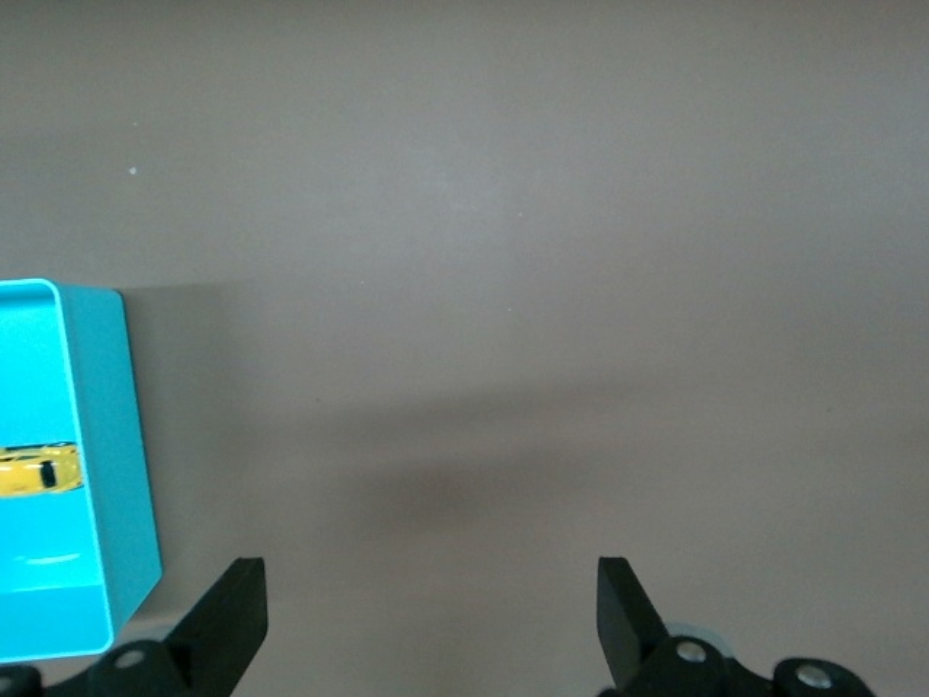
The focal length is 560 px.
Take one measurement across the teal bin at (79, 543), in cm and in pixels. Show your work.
Real size ≈ 31.9 cm
Edge pixels: (80, 288), (80, 654)
Size in pixels = 654 - 288 = 366 px
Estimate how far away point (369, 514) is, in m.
0.570
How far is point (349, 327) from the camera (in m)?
0.541
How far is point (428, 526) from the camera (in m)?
0.574
